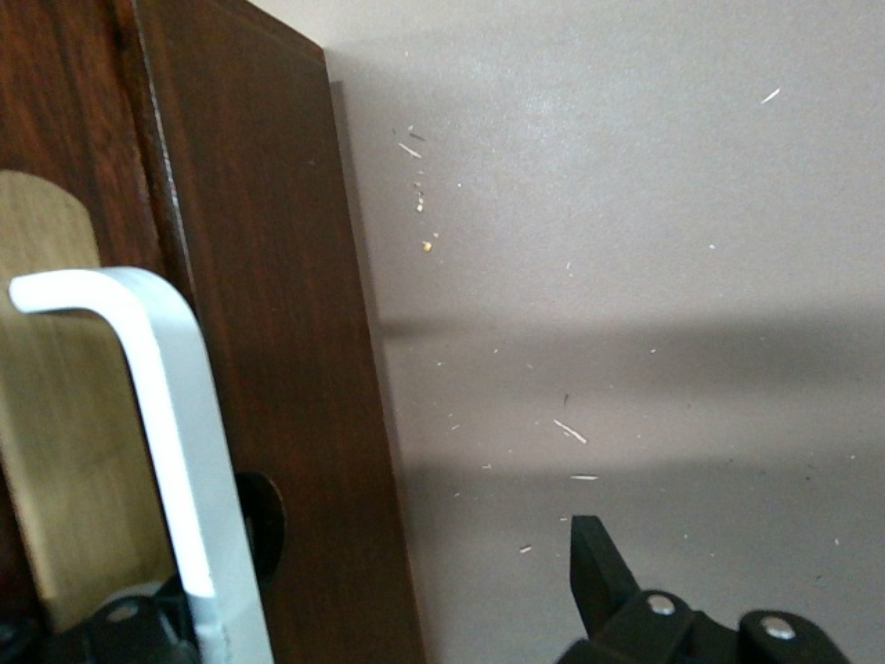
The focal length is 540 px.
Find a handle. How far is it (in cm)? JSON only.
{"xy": [148, 314], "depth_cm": 10.1}
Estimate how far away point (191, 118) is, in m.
0.151
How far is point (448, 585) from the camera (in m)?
0.273
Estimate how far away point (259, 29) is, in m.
0.188
